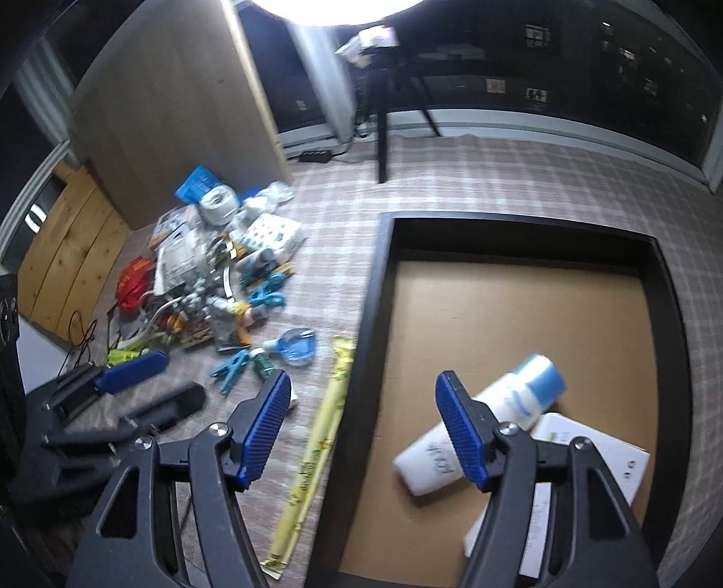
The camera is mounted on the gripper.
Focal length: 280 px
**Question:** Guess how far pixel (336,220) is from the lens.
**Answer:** approx. 33.5 cm

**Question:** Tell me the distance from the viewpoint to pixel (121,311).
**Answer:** approx. 36.2 cm

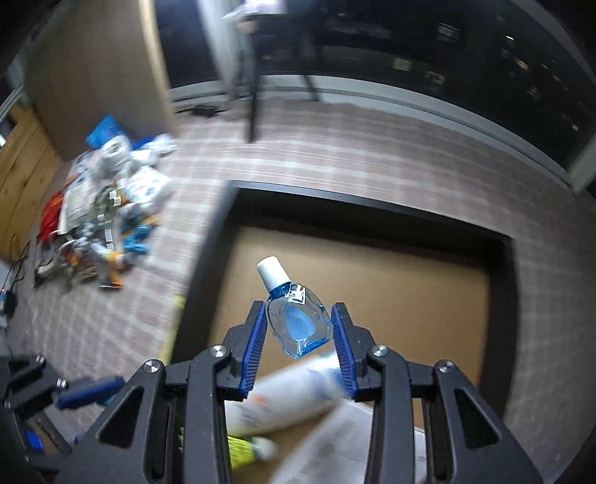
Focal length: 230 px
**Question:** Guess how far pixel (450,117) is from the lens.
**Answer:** approx. 30.1 cm

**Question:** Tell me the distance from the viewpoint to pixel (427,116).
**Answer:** approx. 30.8 cm

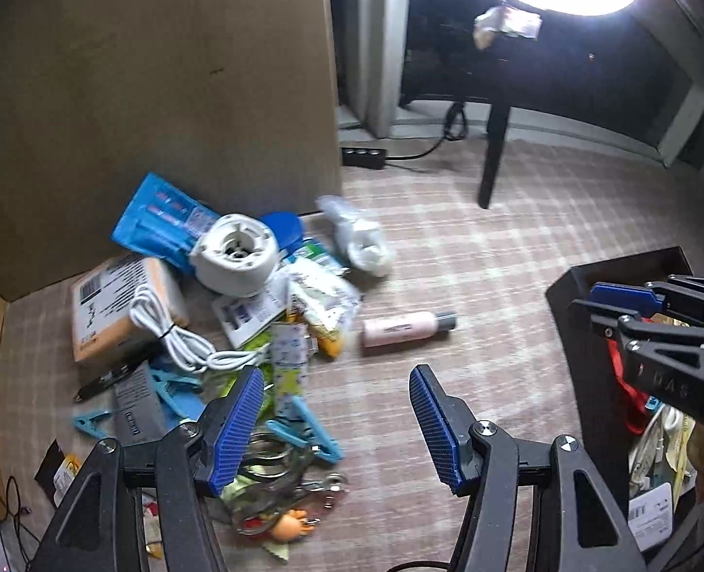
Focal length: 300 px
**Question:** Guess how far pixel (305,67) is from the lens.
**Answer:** approx. 16.8 cm

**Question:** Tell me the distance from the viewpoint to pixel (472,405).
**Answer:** approx. 19.9 cm

